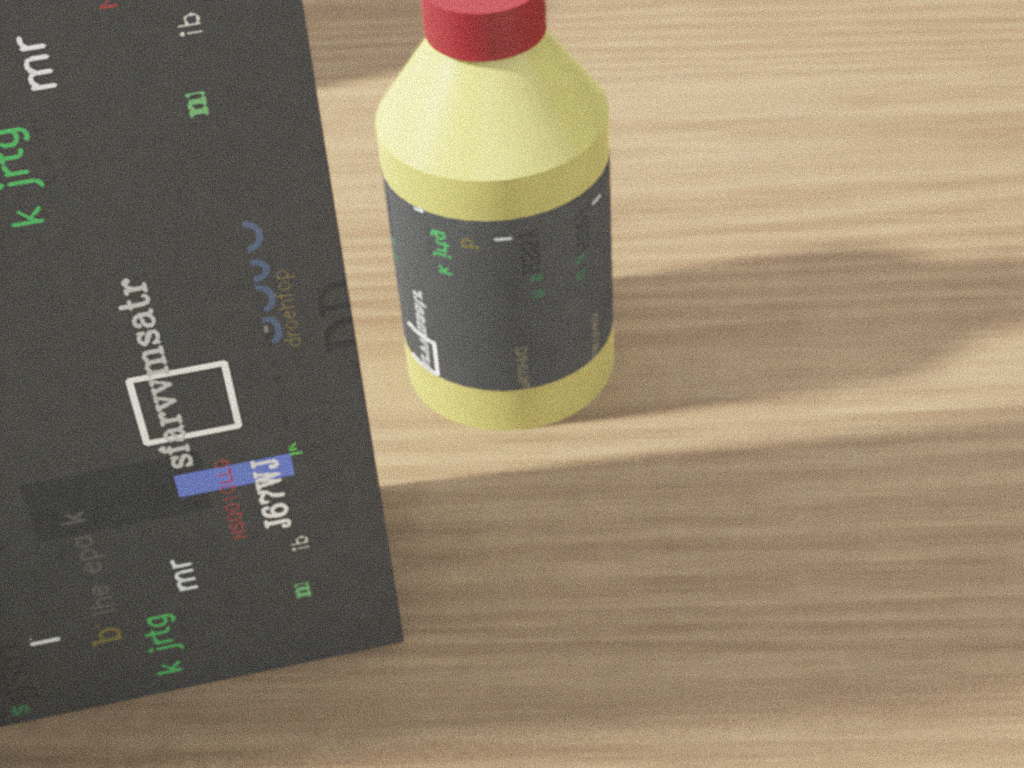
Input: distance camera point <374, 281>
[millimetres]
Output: About 511 millimeters
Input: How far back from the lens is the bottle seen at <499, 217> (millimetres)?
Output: About 410 millimeters
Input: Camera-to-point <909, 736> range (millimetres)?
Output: About 379 millimeters
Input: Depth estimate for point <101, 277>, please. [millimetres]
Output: About 316 millimeters
